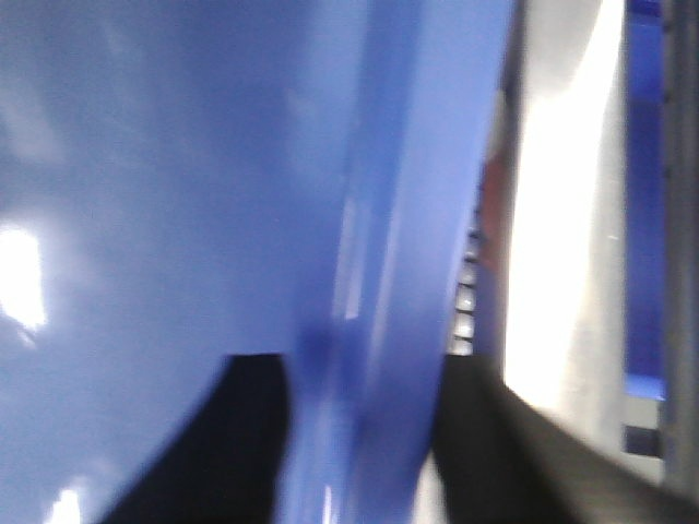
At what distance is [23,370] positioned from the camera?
0.592 ft

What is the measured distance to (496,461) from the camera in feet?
0.257

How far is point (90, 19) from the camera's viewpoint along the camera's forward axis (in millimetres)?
171

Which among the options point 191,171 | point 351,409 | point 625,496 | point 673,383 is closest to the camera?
point 625,496

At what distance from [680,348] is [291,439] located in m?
0.209

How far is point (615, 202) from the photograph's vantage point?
0.586 ft

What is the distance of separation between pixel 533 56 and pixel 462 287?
0.092 meters

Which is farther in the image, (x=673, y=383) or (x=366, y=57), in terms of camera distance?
(x=673, y=383)

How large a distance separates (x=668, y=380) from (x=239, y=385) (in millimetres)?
230

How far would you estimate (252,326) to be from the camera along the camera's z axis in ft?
0.587

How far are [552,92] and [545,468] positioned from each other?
159 millimetres

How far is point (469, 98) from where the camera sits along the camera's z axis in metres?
0.105

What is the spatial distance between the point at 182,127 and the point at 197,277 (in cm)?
4.8

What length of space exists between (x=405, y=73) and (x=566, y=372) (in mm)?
109

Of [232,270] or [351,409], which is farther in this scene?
[232,270]

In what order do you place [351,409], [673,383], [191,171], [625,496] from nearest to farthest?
1. [625,496]
2. [351,409]
3. [191,171]
4. [673,383]

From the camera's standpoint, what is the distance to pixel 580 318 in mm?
179

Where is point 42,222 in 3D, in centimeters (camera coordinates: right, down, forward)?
(-9.7, -0.7, 17.3)

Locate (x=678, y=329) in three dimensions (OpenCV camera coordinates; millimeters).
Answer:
(149, 38, 244)

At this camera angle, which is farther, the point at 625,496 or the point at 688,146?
the point at 688,146

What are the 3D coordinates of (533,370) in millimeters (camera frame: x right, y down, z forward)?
(60, 41, 175)

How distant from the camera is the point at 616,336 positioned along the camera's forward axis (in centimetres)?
18.5

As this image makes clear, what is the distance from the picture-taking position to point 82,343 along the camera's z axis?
17.8cm
